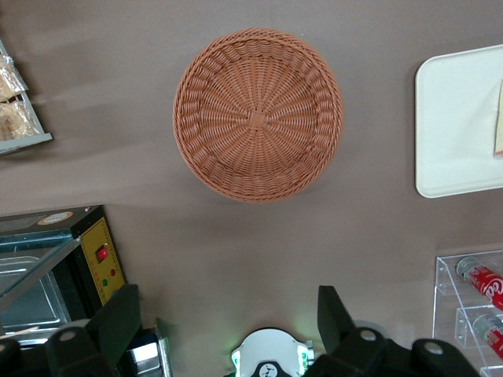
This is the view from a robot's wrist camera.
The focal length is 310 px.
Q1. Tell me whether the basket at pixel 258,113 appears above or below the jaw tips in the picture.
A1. The basket at pixel 258,113 appears above the jaw tips in the picture.

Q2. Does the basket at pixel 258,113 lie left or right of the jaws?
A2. My answer: right.

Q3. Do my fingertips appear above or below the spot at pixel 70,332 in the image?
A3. The fingertips appear above the spot at pixel 70,332 in the image.

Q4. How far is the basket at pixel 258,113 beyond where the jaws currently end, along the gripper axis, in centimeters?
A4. Roughly 42.6 centimeters ahead of the tips.

